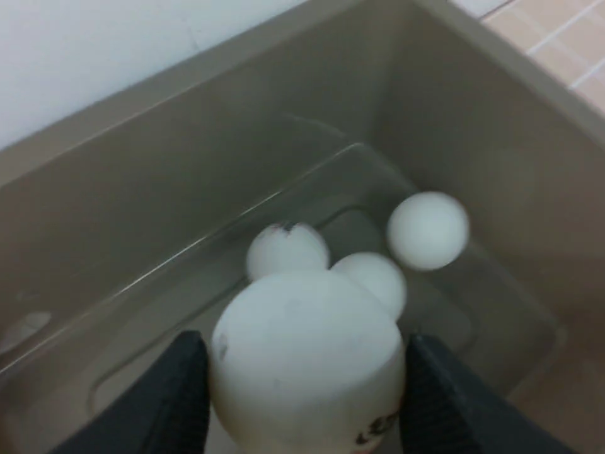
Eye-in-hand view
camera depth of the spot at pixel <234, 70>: 25 cm
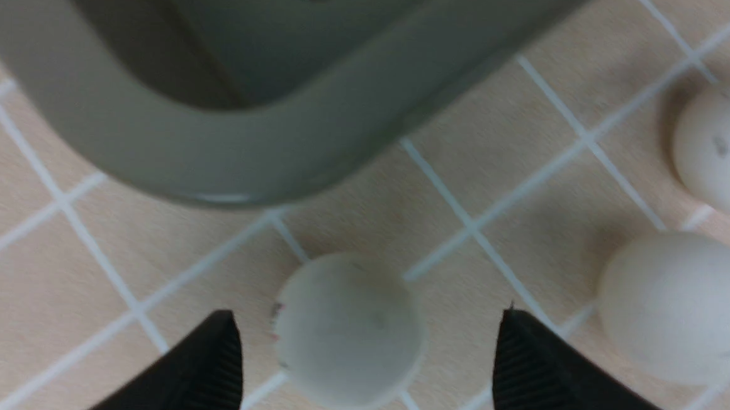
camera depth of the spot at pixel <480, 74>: 9 cm
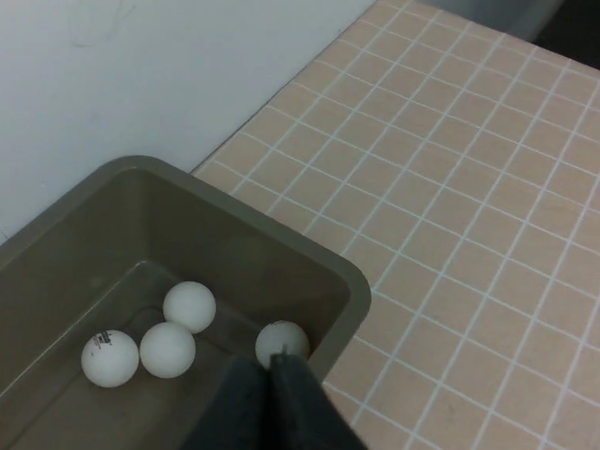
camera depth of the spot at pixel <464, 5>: 115 cm
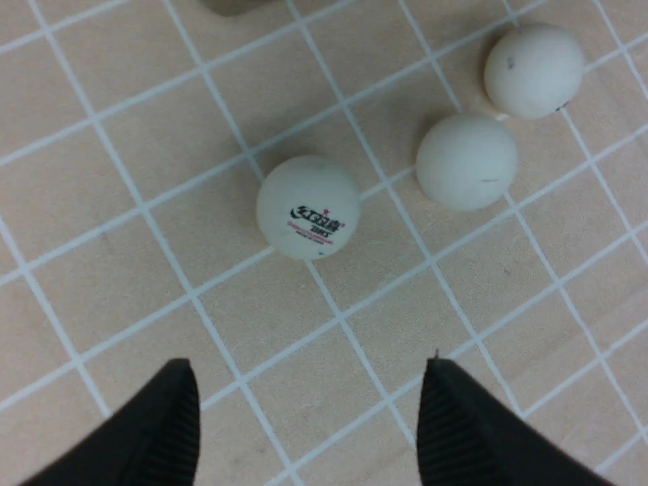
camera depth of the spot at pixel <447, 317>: 26 cm
